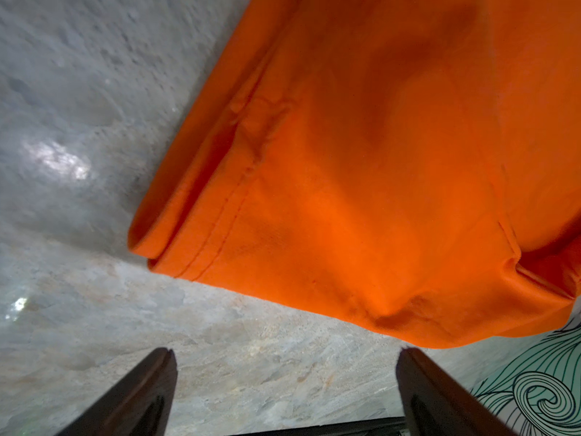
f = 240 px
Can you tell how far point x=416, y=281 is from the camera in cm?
18.4
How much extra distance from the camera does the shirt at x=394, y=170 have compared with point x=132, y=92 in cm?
4.8
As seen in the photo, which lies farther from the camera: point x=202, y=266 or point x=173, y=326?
point x=173, y=326
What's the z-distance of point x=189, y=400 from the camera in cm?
16.9
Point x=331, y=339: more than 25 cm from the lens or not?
No.
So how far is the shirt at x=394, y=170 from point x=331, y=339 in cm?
13.9
